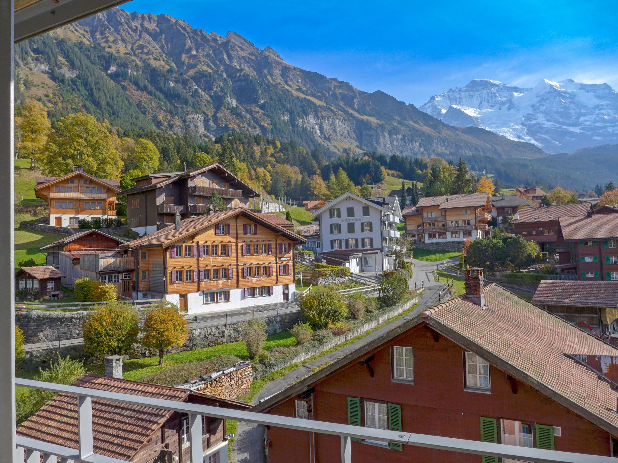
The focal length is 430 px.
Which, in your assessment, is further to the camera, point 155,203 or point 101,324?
point 155,203

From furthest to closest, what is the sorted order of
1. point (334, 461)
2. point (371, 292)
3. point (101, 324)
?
point (371, 292) → point (101, 324) → point (334, 461)

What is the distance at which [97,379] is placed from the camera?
13531 mm

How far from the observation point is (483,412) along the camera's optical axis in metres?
10.8

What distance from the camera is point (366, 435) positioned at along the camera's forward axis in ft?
5.65

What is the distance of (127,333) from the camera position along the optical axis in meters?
22.5

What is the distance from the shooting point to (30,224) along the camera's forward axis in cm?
4656

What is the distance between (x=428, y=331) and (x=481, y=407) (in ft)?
7.29

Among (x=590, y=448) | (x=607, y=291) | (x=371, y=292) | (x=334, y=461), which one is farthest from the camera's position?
(x=371, y=292)

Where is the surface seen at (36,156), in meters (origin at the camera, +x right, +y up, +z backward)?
(-40.35, 11.04, -63.53)

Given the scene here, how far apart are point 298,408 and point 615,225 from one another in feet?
147

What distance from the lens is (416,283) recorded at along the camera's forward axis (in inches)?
1681

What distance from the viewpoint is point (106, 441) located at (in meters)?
11.0

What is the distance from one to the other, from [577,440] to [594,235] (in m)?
41.8

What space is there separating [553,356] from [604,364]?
1.59m

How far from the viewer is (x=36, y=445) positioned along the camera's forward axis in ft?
7.95

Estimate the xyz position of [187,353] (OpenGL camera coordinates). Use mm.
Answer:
(-6928, -6945, -24453)

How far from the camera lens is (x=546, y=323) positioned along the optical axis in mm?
15477

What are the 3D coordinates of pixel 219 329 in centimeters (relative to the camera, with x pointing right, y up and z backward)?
(-549, -601, -2628)

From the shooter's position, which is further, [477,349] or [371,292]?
[371,292]

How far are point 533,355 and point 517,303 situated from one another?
18.1ft

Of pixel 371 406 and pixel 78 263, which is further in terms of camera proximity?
pixel 78 263

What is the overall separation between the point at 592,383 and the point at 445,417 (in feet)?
13.0
